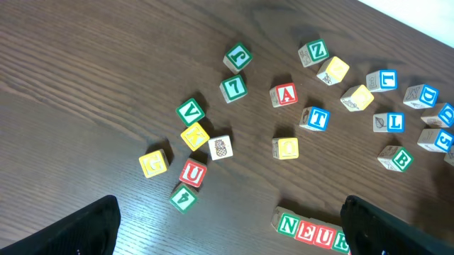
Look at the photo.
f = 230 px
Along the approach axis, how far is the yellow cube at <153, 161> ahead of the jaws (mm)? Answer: Approx. 189 mm
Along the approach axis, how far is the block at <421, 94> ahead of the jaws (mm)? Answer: Approx. 284 mm
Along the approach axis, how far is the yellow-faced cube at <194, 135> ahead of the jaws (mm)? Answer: Approx. 212 mm
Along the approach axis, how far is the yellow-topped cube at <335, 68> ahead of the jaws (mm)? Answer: Approx. 284 mm
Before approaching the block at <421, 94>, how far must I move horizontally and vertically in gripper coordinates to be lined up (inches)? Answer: Right: 12.2 in / down: 1.6 in
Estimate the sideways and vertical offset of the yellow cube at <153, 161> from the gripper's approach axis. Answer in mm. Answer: Left: 102 mm / down: 107 mm
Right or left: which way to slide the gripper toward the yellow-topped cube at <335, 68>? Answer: Right
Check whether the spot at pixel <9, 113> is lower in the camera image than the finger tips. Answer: No
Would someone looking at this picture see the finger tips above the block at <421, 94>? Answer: No
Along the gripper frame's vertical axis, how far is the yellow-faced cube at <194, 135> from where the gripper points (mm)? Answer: Down: 78 mm
